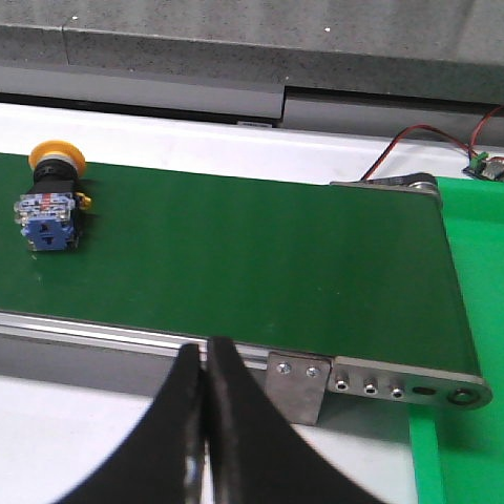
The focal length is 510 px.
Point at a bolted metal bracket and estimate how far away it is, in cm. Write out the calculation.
Location: (296, 377)
Edges: (266, 384), (324, 392)
Size in the image = √((324 − 266)² + (392 − 384)²) = 59 px
Actual size ≈ 3.3 cm
Depth = focal length × actual size / size in the image = 510 × 3.3 / 59 = 28.5 cm
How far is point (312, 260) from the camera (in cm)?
32.7
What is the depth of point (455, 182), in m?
0.43
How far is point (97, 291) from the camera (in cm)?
31.4
